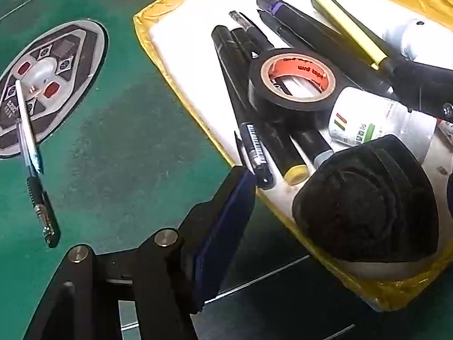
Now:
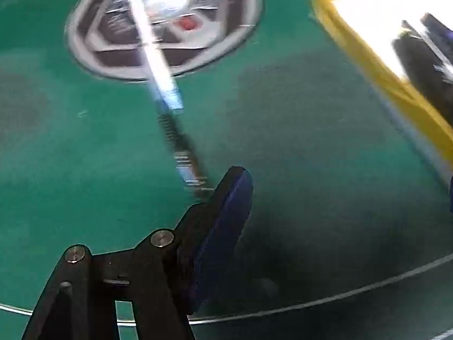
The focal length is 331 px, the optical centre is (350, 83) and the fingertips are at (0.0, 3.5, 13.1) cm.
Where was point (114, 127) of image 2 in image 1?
[7, 197]
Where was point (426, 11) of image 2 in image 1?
out of view
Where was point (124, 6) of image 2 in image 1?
[13, 91]
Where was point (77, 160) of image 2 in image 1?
out of view
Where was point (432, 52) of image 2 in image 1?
[257, 37]
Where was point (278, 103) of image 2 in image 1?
[104, 142]
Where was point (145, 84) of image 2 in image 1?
[22, 155]
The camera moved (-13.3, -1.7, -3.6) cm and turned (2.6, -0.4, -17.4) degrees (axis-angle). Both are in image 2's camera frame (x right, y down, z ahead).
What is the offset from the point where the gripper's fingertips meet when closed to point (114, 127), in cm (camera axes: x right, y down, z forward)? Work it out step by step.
Match in image 1: (7, 197)
Lens distortion: too large to triangulate
Depth: about 17.6 cm
Right of the camera: about -15.6 cm
Down from the camera: about 2.9 cm
From the fingertips = (right, down, depth) - fingertips = (-15.6, 2.9, 17.6) - (0.0, 3.5, 13.1) = (-15.6, -0.6, 4.5) cm
Between the fingers? no
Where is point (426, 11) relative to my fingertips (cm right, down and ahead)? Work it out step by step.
Match in image 1: out of view, so can't triangulate
Depth: about 33.6 cm
Right of the camera: about 8.1 cm
Down from the camera: about -7.6 cm
From the fingertips = (right, down, depth) - fingertips = (8.1, -7.6, 33.6) - (0.0, 3.5, 13.1) = (8.1, -11.1, 20.5) cm
Between the fingers? no
